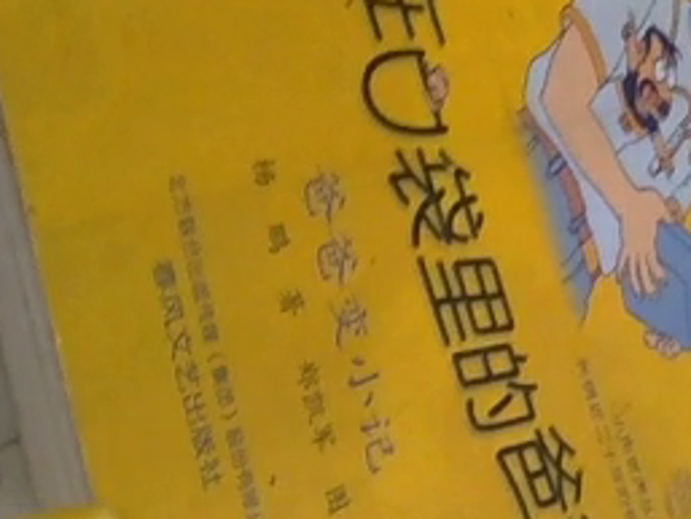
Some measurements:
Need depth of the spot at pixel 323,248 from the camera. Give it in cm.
14.2 cm
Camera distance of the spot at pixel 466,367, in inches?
6.2 in
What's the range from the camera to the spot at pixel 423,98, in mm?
154 mm
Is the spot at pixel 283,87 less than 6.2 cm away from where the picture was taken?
no
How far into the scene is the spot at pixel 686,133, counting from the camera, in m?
0.197 m
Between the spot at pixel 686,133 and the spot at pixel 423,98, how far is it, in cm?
6.9 cm
